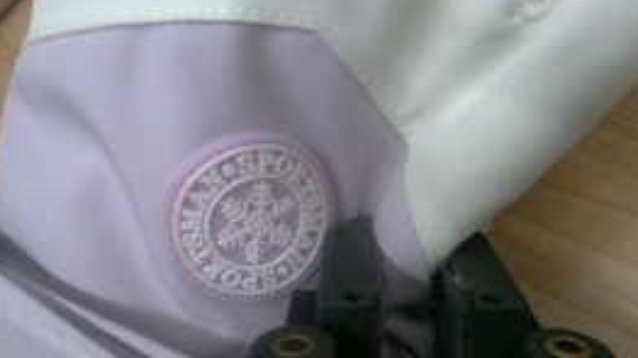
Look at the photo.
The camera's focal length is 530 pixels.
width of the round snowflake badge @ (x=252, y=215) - 2.6 centimetres
